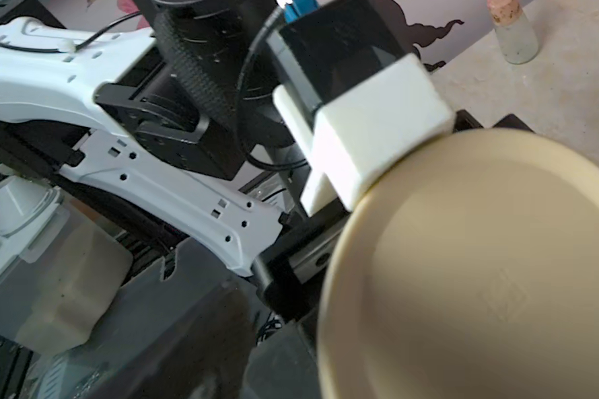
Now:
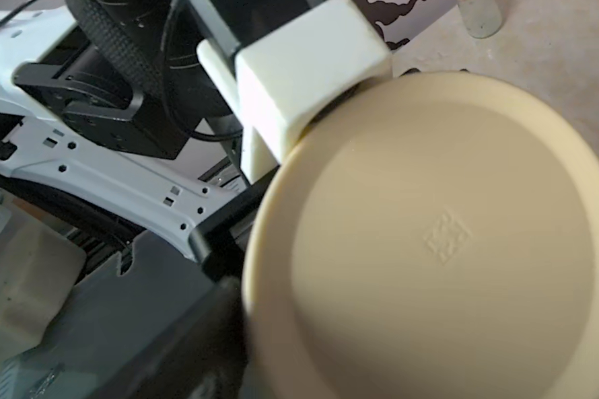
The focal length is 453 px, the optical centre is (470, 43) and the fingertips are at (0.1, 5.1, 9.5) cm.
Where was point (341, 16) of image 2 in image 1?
[411, 76]
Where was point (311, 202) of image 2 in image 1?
[378, 254]
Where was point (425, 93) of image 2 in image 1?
[484, 151]
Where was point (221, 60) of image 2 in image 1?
[299, 110]
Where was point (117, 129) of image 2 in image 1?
[183, 149]
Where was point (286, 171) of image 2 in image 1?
[356, 222]
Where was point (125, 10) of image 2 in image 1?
[205, 47]
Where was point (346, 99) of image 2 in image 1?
[411, 154]
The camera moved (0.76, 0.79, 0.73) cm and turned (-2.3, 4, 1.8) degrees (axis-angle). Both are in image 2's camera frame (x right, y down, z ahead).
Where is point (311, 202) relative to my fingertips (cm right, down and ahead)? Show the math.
Match in image 1: (378, 254)
Lens distortion: small
With the camera's turn undone = (378, 254) rotated by (2.3, -4, -1.8) degrees = (353, 239)
Parallax in x = 353 - 311 = 42 px
Pixels from centre = 353 - 470 = -117 px
Depth = (focal length × move right - pixels from centre × move ahead) / parallax = (453 × 0.76 - (-117) × 0.73) / 42 = (344.28 - (-85.41)) / 42 = 429.69 / 42 = 10.2 cm
Right of the camera ≈ -3.6 cm
Down from the camera ≈ 3.3 cm
From the fingertips = (right, down, depth) - fingertips = (-3.6, 3.3, 10.2) - (0.1, 5.1, 9.5) = (-3.7, -1.8, 0.7) cm
Would the fingertips close on that exact spot? maybe
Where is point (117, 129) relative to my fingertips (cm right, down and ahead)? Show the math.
Match in image 1: (183, 149)
Lens distortion: small
With the camera's turn undone = (183, 149) rotated by (2.3, -4, -1.8) degrees = (143, 144)
Parallax in x = 143 - 117 = 26 px
Pixels from centre = 143 - 470 = -327 px
Depth = (focal length × move right - pixels from centre × move ahead) / parallax = (453 × 0.76 - (-327) × 0.73) / 26 = (344.28 - (-238.71)) / 26 = 582.99 / 26 = 22.4 cm
Right of the camera ≈ -17.5 cm
Down from the camera ≈ 4.0 cm
From the fingertips = (right, down, depth) - fingertips = (-17.5, 4.0, 22.4) - (0.1, 5.1, 9.5) = (-17.6, -1.1, 12.9) cm
Would the fingertips close on that exact spot? no
